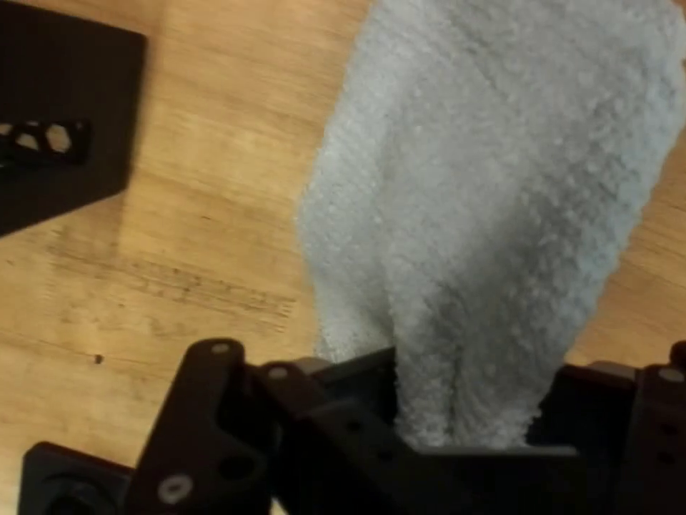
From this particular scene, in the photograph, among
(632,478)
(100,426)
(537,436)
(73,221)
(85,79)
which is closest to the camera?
(632,478)

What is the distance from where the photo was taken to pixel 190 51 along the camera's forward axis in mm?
249

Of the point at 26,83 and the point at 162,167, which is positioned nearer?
the point at 26,83

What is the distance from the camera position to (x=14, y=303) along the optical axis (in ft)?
0.987

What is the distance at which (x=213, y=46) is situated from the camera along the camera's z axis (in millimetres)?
247

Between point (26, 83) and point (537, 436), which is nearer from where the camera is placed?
point (537, 436)

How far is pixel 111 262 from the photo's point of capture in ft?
0.942

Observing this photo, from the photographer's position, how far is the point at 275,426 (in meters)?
0.103

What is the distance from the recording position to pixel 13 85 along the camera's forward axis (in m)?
0.178

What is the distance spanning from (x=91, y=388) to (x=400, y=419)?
27.7 centimetres

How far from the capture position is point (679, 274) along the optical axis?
262mm

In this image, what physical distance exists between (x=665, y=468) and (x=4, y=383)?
353 millimetres

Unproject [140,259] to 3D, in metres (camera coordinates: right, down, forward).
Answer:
(-0.111, 0.001, 0.285)

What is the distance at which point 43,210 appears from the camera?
21.6cm

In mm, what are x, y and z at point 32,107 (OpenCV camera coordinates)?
(-113, -55, 190)

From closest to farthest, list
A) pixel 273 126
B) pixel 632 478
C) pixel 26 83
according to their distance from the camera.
pixel 632 478, pixel 26 83, pixel 273 126

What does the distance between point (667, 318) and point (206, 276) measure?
241 millimetres

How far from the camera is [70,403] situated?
1.047 ft

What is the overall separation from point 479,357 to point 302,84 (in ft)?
0.578

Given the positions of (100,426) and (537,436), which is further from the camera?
(100,426)

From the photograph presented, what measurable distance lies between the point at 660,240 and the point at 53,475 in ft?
1.227

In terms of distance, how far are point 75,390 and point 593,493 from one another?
12.28 inches

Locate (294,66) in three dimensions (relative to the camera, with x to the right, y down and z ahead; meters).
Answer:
(-0.023, -0.090, 0.247)
